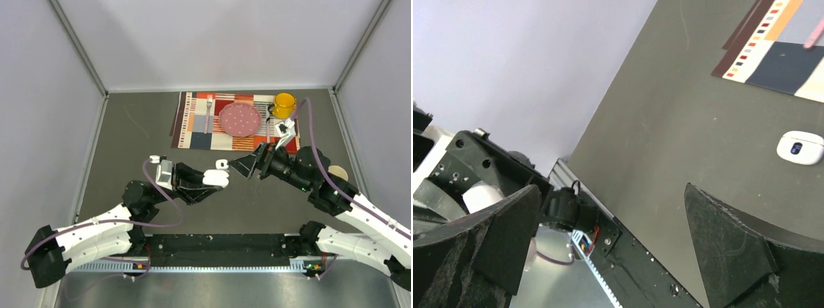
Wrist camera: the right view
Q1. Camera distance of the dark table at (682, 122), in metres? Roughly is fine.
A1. roughly 0.54 metres

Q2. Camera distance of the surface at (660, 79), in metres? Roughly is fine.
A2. roughly 0.64 metres

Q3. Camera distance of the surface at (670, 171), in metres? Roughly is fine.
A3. roughly 0.52 metres

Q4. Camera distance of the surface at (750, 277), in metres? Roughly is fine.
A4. roughly 0.08 metres

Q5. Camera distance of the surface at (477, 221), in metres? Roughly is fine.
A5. roughly 0.09 metres

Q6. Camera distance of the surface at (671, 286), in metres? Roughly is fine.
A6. roughly 0.43 metres

